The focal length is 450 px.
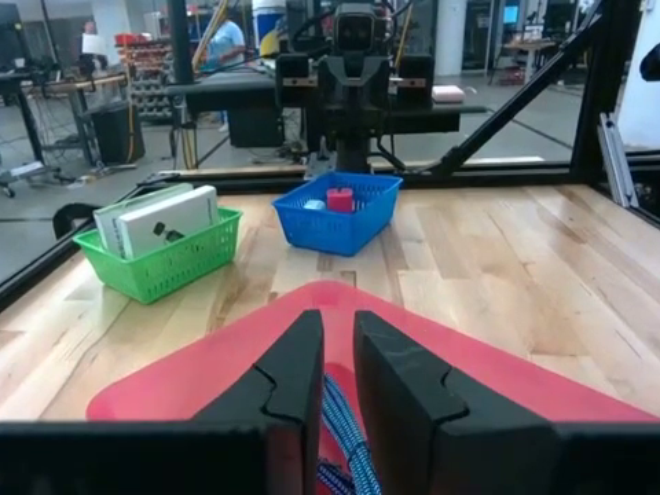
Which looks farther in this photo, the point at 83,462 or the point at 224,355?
the point at 224,355

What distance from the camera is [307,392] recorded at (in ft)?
0.213

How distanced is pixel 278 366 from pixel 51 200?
320.6 centimetres

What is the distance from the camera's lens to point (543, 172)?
2.276 ft

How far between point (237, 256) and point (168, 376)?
23.4 centimetres

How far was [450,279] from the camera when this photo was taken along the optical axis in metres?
0.470

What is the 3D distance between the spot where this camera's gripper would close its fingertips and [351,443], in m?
0.154

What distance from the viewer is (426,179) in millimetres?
693

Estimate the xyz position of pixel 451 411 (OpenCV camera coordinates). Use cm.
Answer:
(1.6, 2.2, 6.1)

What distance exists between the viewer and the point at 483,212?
1.996ft

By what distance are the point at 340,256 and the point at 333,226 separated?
0.129ft

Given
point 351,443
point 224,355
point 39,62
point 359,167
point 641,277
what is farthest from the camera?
point 39,62

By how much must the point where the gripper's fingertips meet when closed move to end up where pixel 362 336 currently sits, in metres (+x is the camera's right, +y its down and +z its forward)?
(0.004, -0.002, -0.020)

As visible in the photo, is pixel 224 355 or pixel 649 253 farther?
pixel 649 253

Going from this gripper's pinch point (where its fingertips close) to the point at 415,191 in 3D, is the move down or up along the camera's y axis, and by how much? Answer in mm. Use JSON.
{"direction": "up", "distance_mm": 103}

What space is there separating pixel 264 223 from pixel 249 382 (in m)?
0.540

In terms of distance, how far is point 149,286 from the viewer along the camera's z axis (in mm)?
428

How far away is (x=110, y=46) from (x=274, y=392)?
4.392m

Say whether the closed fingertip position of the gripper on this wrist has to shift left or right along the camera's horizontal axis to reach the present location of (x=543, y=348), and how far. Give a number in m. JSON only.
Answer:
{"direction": "right", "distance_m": 0.172}

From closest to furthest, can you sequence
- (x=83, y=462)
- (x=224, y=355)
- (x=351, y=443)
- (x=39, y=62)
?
(x=83, y=462), (x=351, y=443), (x=224, y=355), (x=39, y=62)

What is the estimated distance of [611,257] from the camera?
50.2cm

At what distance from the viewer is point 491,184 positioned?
2.277 ft

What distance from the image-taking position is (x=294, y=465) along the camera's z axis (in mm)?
38

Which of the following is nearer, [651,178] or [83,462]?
[83,462]

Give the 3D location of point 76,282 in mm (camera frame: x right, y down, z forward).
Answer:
(-286, 39, 480)

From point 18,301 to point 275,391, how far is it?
50.5 cm

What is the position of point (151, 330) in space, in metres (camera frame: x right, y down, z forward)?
(-0.164, 0.077, 0.398)
